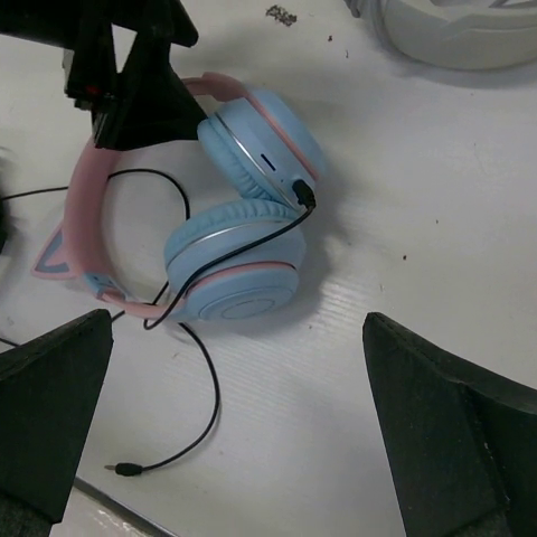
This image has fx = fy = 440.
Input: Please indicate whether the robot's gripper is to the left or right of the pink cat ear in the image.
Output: Right
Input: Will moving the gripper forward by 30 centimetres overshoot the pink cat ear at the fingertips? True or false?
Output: True
